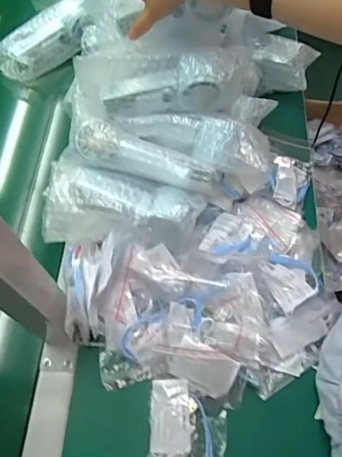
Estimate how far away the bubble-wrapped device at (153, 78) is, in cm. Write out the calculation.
Endpoints: (75, 88), (250, 80)
True span ≈ 21.2 cm
Apparent span = √((250 - 75)² + (88 - 80)²) = 175 px
Focal length ≈ 440 px
Depth = focal length · true span / apparent span = 440 · 21.2 / 175 = 53.3 cm
